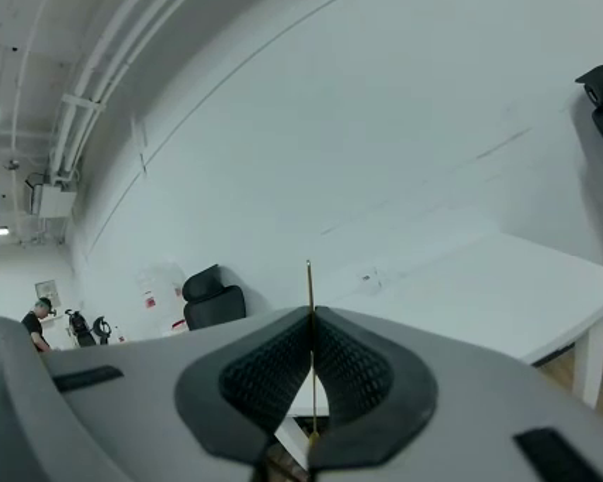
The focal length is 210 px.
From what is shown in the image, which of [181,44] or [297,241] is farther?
[181,44]

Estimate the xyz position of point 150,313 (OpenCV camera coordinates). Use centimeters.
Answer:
(-104.3, 52.5, 132.9)

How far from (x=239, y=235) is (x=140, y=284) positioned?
85.3cm

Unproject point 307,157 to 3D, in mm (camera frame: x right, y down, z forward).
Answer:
(23, -389, 947)

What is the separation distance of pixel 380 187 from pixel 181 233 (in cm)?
134.2

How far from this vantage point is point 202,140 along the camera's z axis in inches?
48.05

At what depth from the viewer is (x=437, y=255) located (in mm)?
781

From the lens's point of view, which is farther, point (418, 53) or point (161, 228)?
point (161, 228)

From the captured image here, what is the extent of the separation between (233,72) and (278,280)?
4.158 ft

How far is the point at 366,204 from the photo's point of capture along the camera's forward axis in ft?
2.860

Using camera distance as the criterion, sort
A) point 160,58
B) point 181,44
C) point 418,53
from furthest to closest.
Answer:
point 160,58 > point 181,44 > point 418,53

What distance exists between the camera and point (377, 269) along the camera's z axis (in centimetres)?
89.7

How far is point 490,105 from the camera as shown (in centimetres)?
56.4

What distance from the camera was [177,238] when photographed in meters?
1.466

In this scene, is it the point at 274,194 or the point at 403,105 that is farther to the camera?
the point at 274,194

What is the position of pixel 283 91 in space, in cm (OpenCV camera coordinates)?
(-10.8, -76.6, 93.7)

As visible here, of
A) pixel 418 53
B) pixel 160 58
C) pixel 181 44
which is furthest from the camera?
pixel 160 58

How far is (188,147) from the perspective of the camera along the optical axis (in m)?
1.288

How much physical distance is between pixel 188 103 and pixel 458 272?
5.989 ft

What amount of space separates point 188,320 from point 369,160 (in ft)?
4.660

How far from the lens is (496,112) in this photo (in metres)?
0.561

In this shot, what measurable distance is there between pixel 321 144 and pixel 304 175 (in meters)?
0.166

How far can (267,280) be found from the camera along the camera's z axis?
1.160 m
